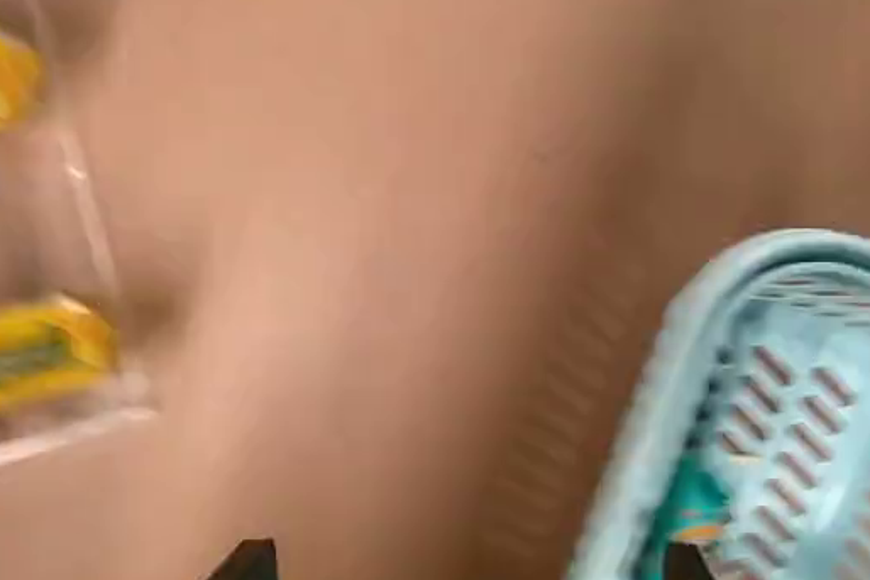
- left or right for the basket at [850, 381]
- Easy: right.
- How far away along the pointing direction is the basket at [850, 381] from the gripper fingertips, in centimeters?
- The basket at [850, 381]: 29.4 centimeters.
